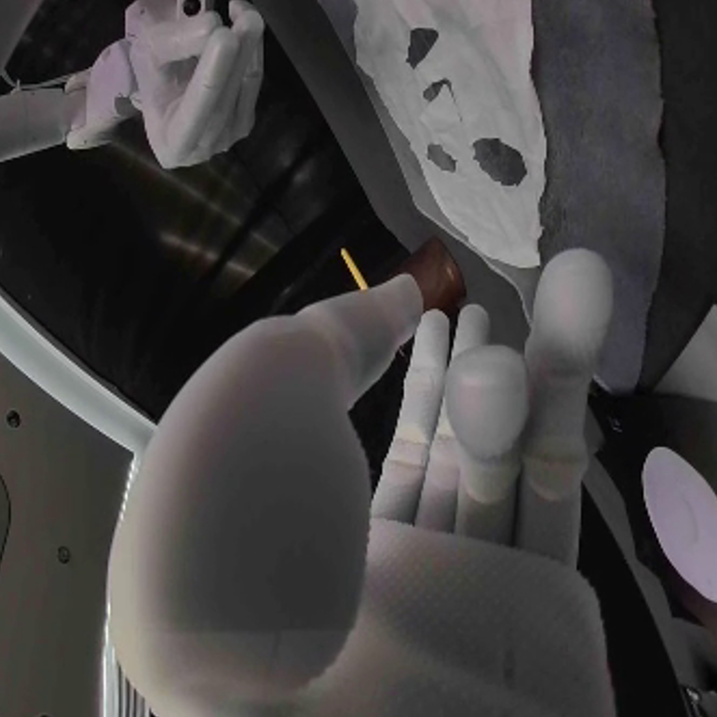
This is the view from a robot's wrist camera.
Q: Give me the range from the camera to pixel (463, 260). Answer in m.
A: Roughly 0.352 m
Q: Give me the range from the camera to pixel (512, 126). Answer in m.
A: Roughly 0.123 m
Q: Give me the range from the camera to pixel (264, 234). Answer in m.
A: Roughly 1.143 m
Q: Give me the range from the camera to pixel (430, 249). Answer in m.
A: Roughly 0.391 m
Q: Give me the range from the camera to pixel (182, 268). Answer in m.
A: Roughly 1.127 m
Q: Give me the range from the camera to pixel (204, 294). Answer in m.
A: Roughly 1.227 m
